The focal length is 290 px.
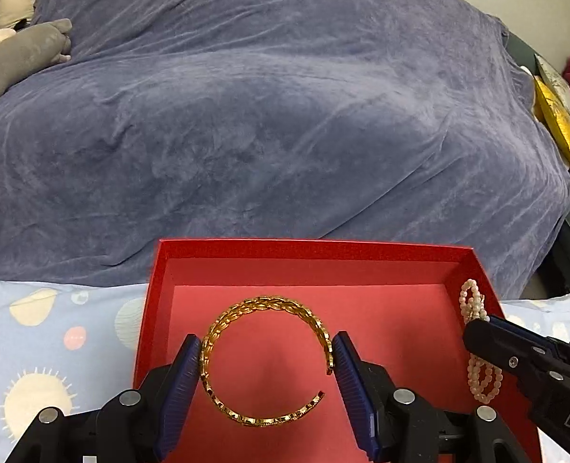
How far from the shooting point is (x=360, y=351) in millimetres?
188

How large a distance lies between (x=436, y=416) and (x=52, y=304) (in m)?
0.242

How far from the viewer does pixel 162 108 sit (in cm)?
49.1

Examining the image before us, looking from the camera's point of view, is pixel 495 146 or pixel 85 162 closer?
pixel 85 162

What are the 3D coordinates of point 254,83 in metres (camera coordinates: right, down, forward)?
(-0.056, -0.296, 0.530)

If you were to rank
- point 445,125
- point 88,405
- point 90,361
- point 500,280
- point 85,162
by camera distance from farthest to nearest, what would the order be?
point 500,280 → point 445,125 → point 85,162 → point 90,361 → point 88,405

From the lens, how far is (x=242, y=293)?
205 millimetres

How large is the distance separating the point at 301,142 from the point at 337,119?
3.36 inches

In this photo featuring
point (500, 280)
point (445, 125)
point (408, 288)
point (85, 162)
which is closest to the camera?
point (408, 288)

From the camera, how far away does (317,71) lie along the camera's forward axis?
2.036ft

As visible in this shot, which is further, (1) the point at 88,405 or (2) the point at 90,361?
(2) the point at 90,361

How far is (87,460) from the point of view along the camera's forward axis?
10.1 cm

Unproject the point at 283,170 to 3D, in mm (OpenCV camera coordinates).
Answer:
(-3, -121, 574)

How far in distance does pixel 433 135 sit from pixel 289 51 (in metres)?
0.441

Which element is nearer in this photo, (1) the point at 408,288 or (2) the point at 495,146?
(1) the point at 408,288

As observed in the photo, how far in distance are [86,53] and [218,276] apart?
99.4 centimetres

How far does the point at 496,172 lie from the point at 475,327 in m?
0.701

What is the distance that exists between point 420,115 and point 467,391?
1.980ft

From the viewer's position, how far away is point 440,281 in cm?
23.4

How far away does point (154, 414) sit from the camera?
6.4 centimetres

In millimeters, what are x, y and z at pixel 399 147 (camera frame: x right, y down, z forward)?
(240, -180, 570)

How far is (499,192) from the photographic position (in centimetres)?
63.5

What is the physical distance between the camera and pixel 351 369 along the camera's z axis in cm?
8.9
